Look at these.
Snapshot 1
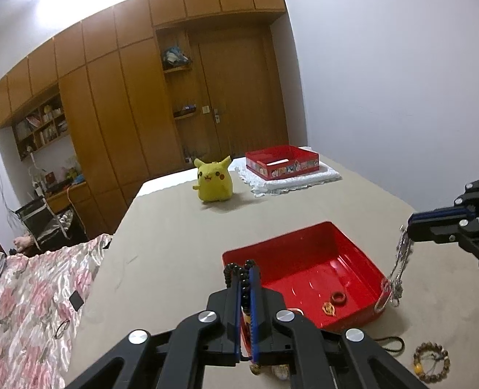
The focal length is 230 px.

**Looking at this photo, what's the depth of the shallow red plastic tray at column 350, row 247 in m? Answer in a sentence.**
The camera is separated from the shallow red plastic tray at column 350, row 247 by 0.398 m.

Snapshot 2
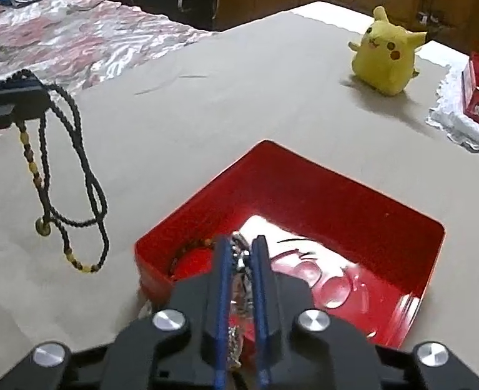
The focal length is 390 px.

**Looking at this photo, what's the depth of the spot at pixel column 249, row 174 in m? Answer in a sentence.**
Relative to the camera, the spot at pixel column 249, row 174 sits at a depth of 0.477 m.

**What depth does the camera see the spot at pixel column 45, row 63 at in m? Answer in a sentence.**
Seen from the camera, the spot at pixel column 45, row 63 lies at a depth of 1.437 m.

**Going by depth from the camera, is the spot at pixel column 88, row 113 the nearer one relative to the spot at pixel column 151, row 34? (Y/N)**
Y

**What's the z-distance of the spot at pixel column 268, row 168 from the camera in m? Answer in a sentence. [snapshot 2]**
Along the camera's viewing axis, the spot at pixel column 268, row 168 is 0.487 m out.

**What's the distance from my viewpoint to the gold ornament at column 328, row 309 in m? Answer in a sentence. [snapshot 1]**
The camera is separated from the gold ornament at column 328, row 309 by 0.333 m.

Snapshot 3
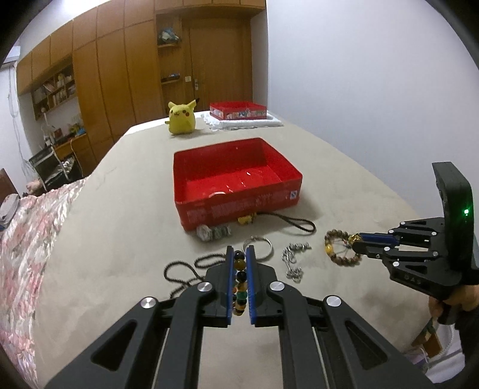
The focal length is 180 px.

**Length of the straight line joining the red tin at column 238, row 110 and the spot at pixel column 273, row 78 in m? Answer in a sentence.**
Measured in 3D, the distance from the red tin at column 238, row 110 to the spot at pixel column 273, row 78 is 1.566 m.

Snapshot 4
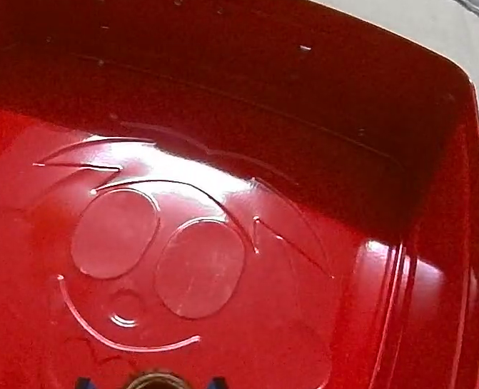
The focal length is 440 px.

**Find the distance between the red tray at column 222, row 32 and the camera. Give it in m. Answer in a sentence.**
The red tray at column 222, row 32 is at a depth of 0.196 m.

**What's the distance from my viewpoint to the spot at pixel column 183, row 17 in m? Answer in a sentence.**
The spot at pixel column 183, row 17 is at a depth of 0.195 m.

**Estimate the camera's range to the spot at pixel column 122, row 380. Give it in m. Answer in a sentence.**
The estimated depth of the spot at pixel column 122, row 380 from the camera is 0.137 m.

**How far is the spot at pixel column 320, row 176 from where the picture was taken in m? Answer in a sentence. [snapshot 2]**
The spot at pixel column 320, row 176 lies at roughly 0.450 m from the camera.

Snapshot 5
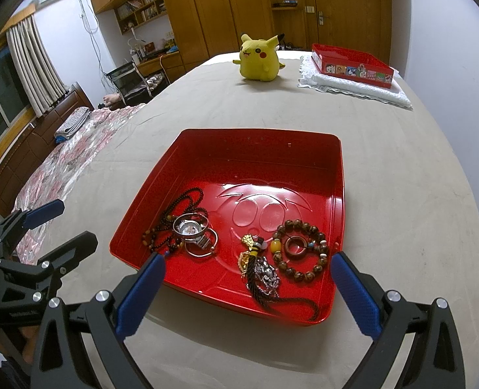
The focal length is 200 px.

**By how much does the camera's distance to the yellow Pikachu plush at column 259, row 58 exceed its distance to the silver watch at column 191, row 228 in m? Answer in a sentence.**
Behind the silver watch at column 191, row 228, at a greater camera distance, sits the yellow Pikachu plush at column 259, row 58, by 0.221 m.

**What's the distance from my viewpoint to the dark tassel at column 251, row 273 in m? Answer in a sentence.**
The range from the camera to the dark tassel at column 251, row 273 is 0.214 m.

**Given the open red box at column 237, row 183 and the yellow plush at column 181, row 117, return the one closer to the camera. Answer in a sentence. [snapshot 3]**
When the open red box at column 237, row 183 and the yellow plush at column 181, row 117 are compared by distance to the camera, the closer is the open red box.

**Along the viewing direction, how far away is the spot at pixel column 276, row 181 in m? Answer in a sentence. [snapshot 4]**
The depth at the spot at pixel column 276, row 181 is 0.199 m.

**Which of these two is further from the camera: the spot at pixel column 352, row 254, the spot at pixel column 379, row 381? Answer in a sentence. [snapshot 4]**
Comparing the spot at pixel column 352, row 254 with the spot at pixel column 379, row 381, the object at greater depth is the spot at pixel column 352, row 254.

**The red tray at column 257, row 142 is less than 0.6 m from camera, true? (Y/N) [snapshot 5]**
Y

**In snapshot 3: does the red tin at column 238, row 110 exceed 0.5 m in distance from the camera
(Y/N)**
Y

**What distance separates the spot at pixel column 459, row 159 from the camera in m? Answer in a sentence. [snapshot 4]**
Measured from the camera, the spot at pixel column 459, row 159 is 0.155 m away.

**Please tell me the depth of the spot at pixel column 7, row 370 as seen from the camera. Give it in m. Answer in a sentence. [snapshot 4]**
From the lens, the spot at pixel column 7, row 370 is about 0.131 m away.

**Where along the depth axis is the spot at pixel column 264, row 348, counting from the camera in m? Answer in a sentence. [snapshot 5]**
The distance between the lens and the spot at pixel column 264, row 348 is 0.164 m.

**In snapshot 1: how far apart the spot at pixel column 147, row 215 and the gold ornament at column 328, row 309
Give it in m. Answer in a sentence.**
In the real scene, the spot at pixel column 147, row 215 and the gold ornament at column 328, row 309 are separated by 0.704 m, point to point.

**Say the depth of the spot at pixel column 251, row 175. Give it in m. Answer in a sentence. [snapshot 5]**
The spot at pixel column 251, row 175 is at a depth of 0.313 m.

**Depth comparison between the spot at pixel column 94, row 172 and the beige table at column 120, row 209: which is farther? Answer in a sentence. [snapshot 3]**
Depth comparison of the spot at pixel column 94, row 172 and the beige table at column 120, row 209: the farther is the spot at pixel column 94, row 172.

